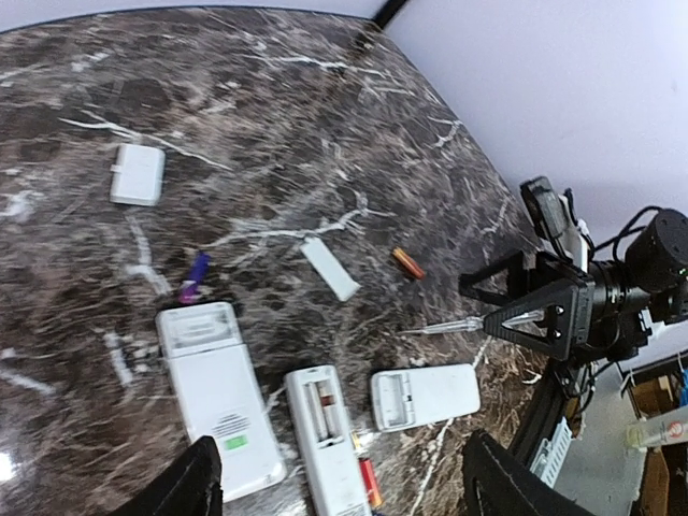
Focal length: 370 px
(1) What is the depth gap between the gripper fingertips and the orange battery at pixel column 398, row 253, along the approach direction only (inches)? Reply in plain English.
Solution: In the pointing direction, the distance still to close between the jaws and the orange battery at pixel column 398, row 253 is 11.6 in.
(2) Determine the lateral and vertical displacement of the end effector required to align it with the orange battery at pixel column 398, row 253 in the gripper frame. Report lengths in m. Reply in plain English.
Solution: To center the orange battery at pixel column 398, row 253 on the tool axis, the gripper moves 0.063 m right and 0.065 m down.
